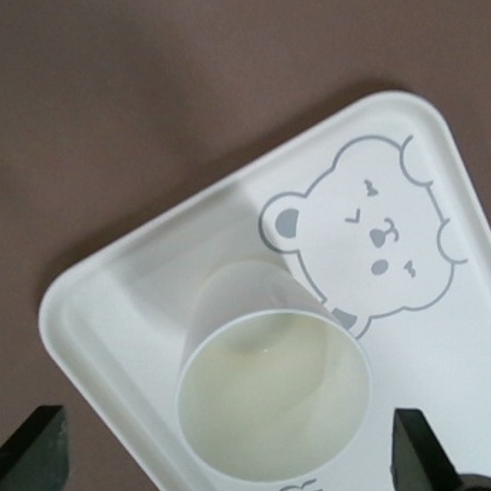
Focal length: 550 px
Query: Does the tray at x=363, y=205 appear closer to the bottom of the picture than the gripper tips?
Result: no
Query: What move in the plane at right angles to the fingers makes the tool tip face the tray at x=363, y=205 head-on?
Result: right by 6.0 centimetres, up by 6.4 centimetres
